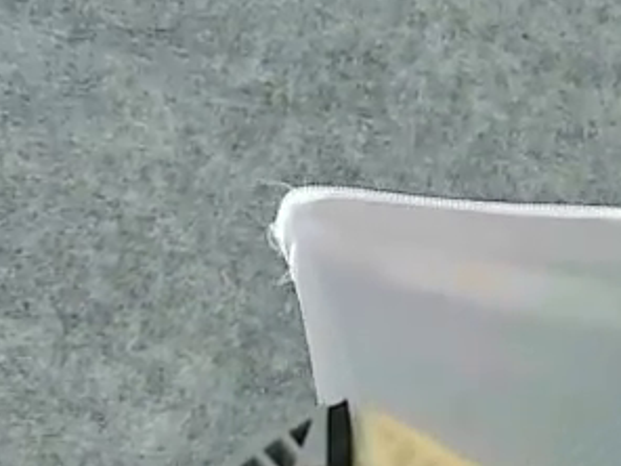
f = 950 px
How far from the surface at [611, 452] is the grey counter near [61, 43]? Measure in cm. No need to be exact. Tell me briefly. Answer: Approximately 21cm.
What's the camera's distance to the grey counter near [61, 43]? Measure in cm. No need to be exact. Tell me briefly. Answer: The camera is 31cm from the grey counter near [61, 43].
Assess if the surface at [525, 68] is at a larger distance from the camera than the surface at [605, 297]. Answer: yes
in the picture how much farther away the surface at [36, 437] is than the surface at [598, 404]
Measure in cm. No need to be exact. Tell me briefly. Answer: Roughly 9cm.
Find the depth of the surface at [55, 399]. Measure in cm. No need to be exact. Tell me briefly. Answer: That's 28cm.
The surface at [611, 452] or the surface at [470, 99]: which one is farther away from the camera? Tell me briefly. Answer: The surface at [470, 99], it's more distant.
